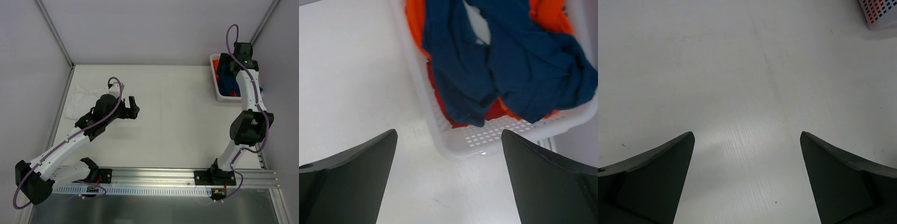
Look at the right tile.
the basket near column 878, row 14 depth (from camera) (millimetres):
472
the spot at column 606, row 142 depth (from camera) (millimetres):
290
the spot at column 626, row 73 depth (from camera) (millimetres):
316
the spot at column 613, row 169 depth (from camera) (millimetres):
75
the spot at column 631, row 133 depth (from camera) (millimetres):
302
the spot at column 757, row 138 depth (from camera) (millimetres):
364
